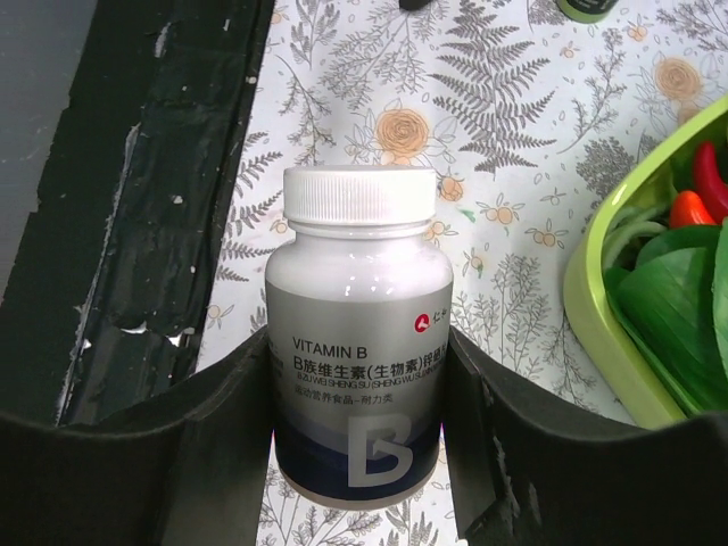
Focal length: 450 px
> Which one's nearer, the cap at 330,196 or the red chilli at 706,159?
The cap.
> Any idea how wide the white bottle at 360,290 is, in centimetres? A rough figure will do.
Roughly 5 centimetres.
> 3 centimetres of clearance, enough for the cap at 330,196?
Yes.
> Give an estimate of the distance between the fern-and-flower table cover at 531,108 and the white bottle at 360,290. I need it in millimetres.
Roughly 312 millimetres.
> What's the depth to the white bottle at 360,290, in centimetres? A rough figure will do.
Roughly 10 centimetres.
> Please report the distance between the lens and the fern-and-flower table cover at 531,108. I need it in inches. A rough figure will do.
Roughly 14 inches.
